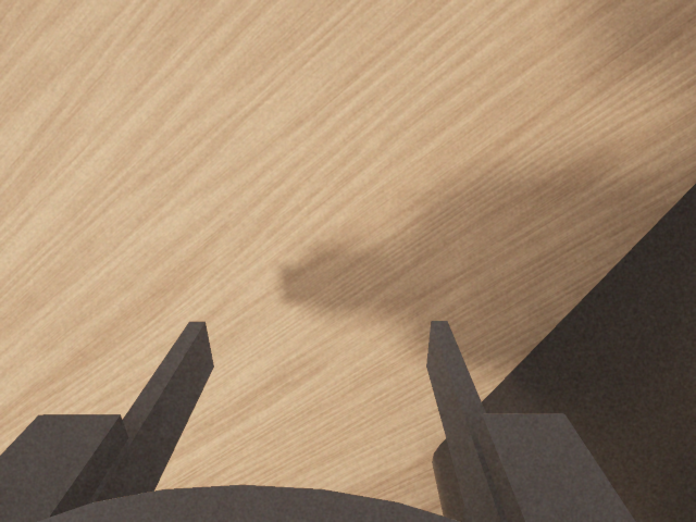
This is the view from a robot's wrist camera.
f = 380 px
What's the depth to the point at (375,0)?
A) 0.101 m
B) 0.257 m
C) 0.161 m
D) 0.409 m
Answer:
A
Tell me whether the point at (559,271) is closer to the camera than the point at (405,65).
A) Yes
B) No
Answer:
B
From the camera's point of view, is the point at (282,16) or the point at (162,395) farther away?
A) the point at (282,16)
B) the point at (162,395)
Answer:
A
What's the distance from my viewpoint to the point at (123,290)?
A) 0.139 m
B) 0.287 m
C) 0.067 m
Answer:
A
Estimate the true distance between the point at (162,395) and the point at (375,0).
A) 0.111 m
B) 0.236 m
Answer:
A
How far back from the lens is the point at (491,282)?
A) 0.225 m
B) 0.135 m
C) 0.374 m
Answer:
B
